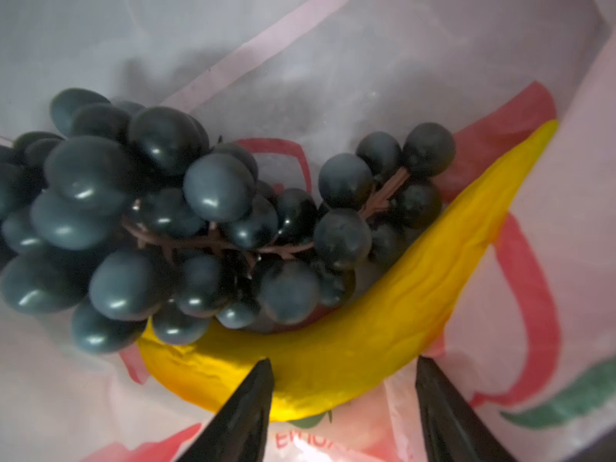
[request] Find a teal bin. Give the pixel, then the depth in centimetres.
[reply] I'd need a view that shows the teal bin, and this one doesn't.
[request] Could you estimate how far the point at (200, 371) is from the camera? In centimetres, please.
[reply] 11.2 cm.
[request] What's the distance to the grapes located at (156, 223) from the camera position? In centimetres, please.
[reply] 8.4 cm.
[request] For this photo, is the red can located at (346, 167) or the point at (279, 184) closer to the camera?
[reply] I can't find the red can in this picture.
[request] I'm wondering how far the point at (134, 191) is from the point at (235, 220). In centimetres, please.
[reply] 2.8 cm.
